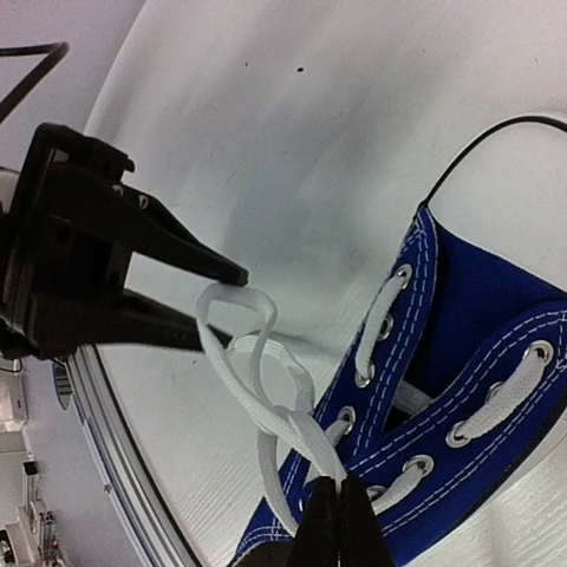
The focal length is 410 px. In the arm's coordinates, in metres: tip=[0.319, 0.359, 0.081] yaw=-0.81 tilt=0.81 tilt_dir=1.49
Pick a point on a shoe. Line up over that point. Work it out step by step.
Shoe: pixel (493, 333)
Spot straight below the gripper: (392, 464)
Gap right in the picture ~ 0.026 m
Gap up in the picture ~ 0.039 m
Picture right, in the arm's axes = (cos(yaw), sin(yaw)) = (cos(-0.81), sin(-0.81)) = (0.689, -0.724)
Picture up, in the arm's axes = (-sin(yaw), cos(yaw)) = (0.724, 0.689)
Move = gap right * picture right + gap up * picture up = 0.026 * (0.689, -0.724) + 0.039 * (0.724, 0.689) = (0.046, 0.008) m
New position = tip + move = (0.319, 0.359) + (0.046, 0.008) = (0.365, 0.367) m
Length of the move = sqrt(0.046**2 + 0.008**2) = 0.047 m
Lined up before the move (within 0.02 m)? 0.047 >= 0.02, so no
